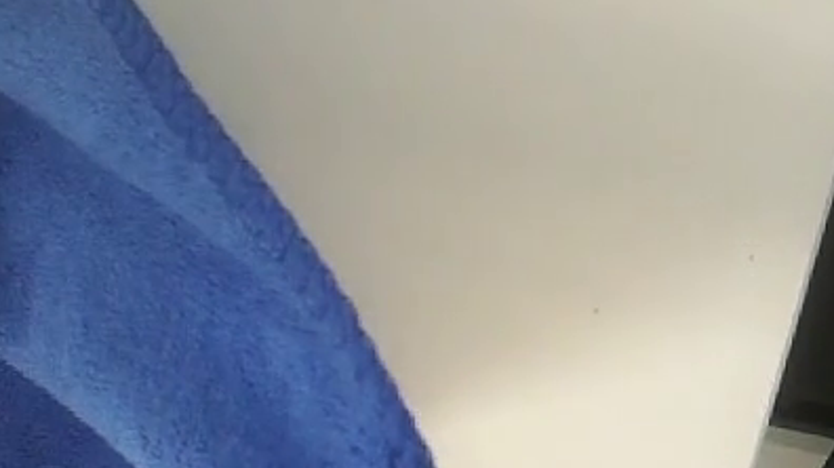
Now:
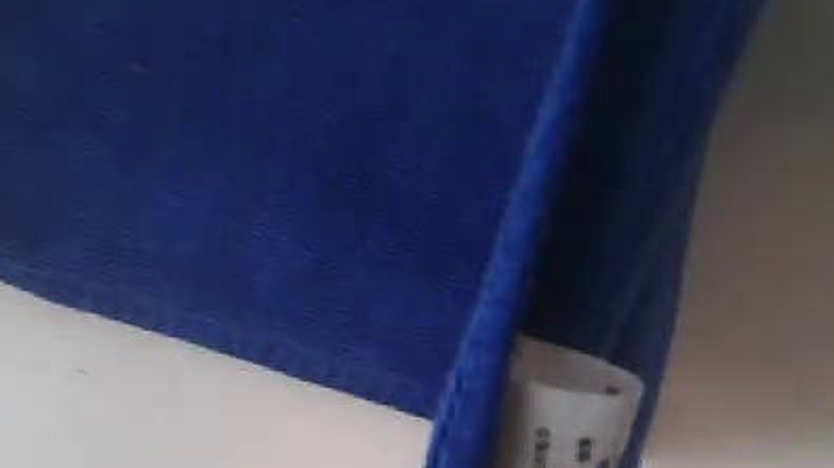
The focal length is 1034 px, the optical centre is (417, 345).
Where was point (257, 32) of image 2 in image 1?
out of view
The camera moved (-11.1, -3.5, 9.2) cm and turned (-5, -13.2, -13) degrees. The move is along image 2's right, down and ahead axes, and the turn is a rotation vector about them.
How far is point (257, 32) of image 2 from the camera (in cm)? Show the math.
Same point in image 1: out of view, so can't triangulate
Depth ≈ 19.6 cm
